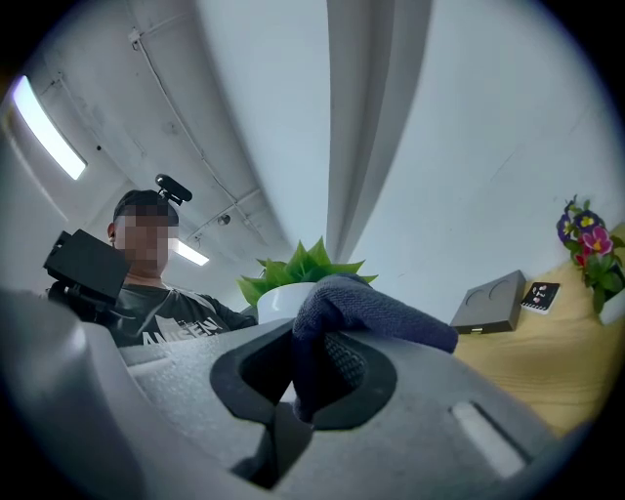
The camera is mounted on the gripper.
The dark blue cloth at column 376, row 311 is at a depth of 8.2 cm.
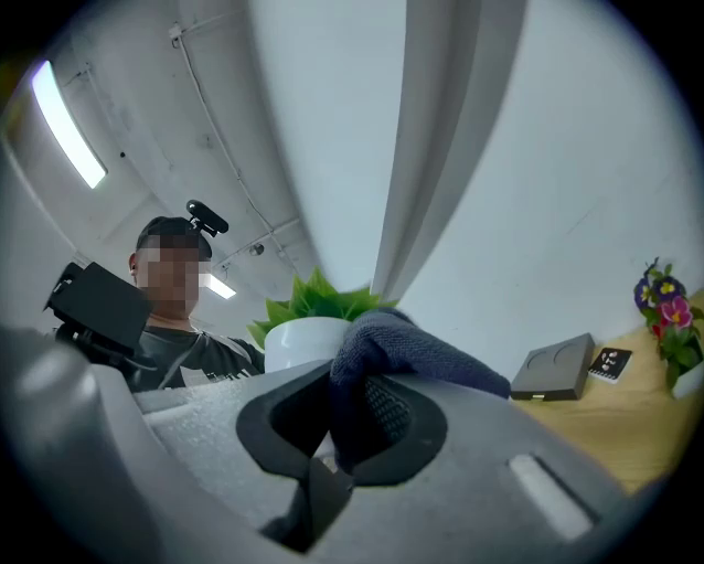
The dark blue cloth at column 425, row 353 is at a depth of 8.3 cm.
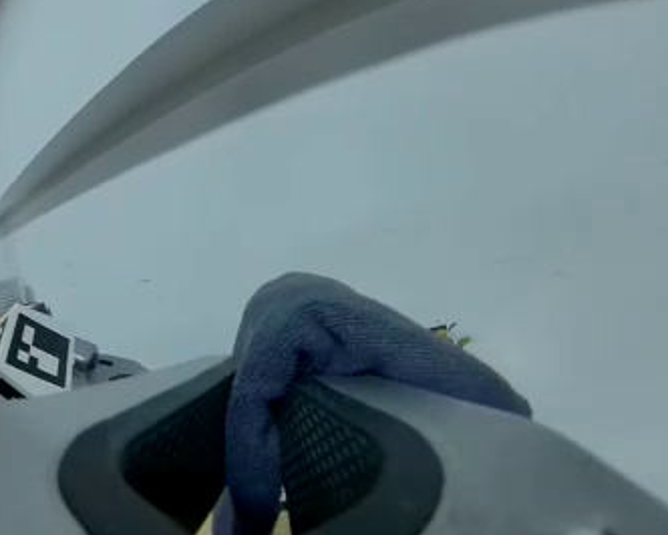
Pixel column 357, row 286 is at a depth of 57.8 cm.
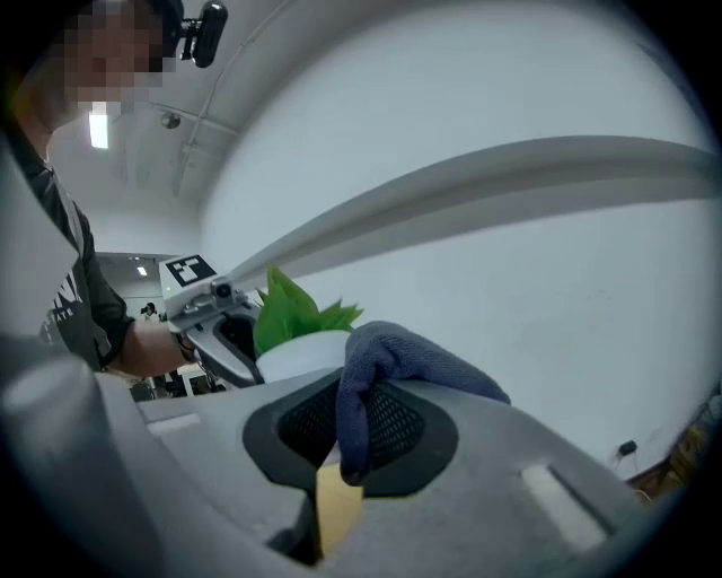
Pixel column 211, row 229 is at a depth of 142.9 cm.
